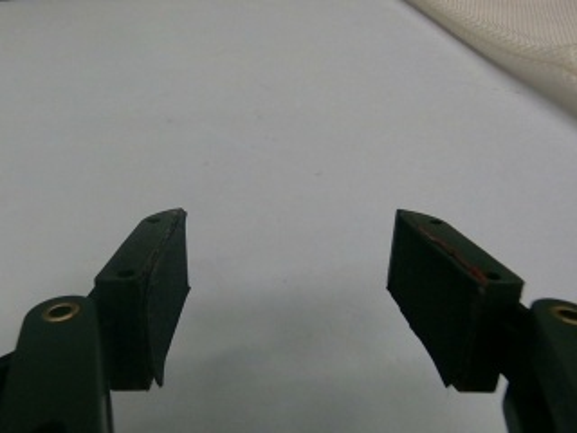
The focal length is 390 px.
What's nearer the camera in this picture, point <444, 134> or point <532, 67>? Point <444, 134> is closer to the camera.
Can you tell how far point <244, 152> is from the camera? Looks like 19.1 cm.
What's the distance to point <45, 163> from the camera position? 16.9 cm, roughly.
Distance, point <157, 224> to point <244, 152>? 10.9 cm
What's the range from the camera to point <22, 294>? Maybe 12.6 cm.
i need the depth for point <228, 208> Roughly 16.5 cm.
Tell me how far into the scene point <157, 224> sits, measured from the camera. Roughly 8.7 cm.
